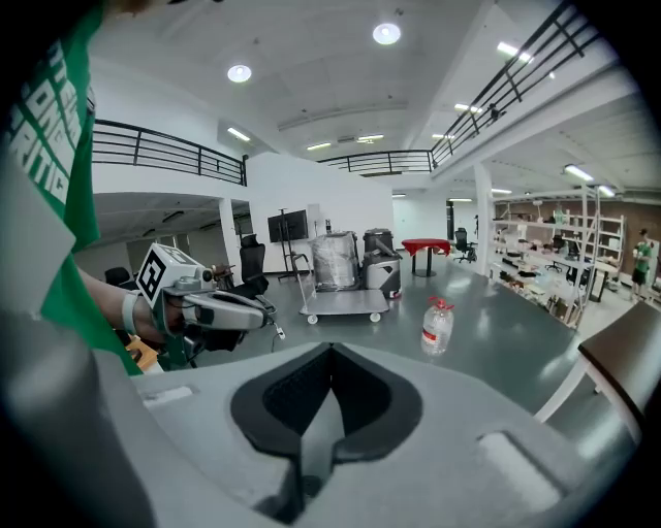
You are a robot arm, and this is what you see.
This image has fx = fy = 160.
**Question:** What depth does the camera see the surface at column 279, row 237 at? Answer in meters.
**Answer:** 3.928

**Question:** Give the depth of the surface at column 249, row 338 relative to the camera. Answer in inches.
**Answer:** 67.5

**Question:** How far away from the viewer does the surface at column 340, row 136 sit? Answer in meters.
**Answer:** 6.508

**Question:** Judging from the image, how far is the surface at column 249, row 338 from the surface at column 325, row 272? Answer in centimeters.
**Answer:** 144.9

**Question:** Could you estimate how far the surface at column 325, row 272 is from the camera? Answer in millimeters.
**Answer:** 2495

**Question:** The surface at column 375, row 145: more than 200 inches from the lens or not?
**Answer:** yes

